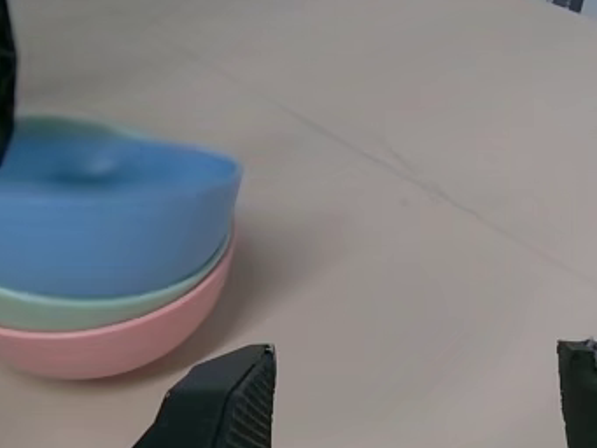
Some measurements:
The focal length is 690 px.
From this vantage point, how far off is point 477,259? roughly 39.3 centimeters
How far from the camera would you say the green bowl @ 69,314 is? roughly 26.3 centimeters
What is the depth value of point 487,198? roughly 44.4 centimeters
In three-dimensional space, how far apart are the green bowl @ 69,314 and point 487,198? roughly 28.1 centimeters
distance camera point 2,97 roughly 28.2 centimeters
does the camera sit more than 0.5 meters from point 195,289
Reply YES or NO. NO
